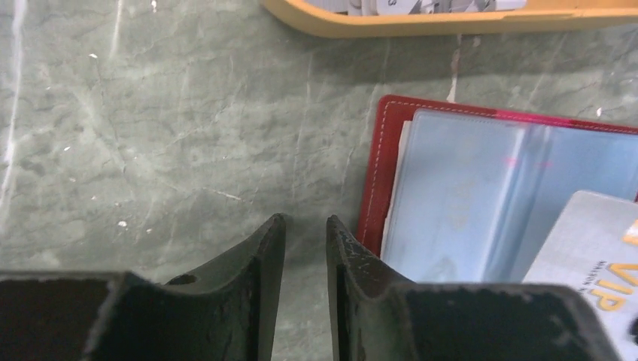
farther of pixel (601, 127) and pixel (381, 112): pixel (601, 127)
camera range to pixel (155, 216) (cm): 14
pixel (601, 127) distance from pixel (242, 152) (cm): 18
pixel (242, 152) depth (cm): 14
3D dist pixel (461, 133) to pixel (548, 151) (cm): 5
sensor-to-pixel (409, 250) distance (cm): 16
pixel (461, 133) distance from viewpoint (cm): 15
